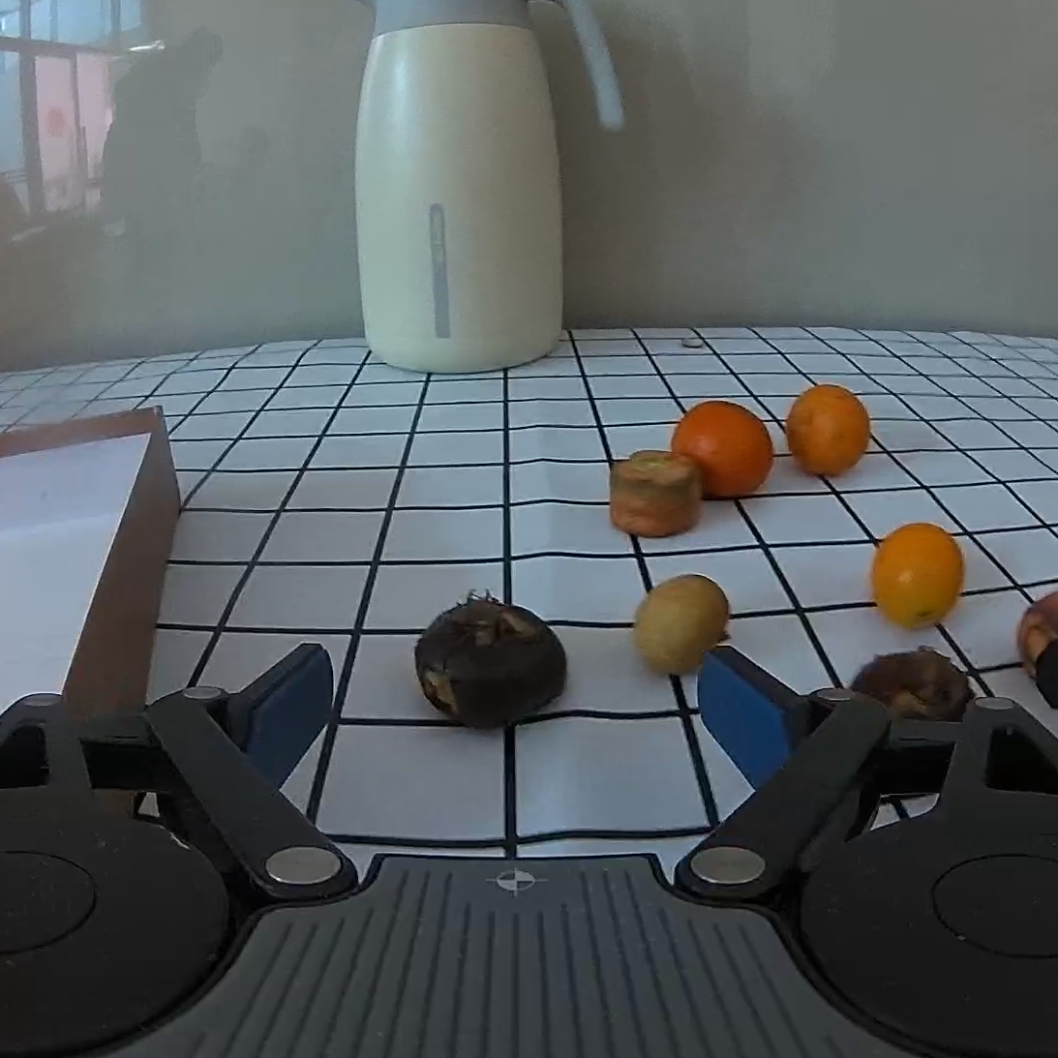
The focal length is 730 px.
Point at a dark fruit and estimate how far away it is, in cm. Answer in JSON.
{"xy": [487, 663], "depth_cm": 17.8}
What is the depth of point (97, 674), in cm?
14.9
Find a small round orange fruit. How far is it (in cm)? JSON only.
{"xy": [826, 423], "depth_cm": 29.0}
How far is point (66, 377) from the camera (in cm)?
49.5
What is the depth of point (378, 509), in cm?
29.4
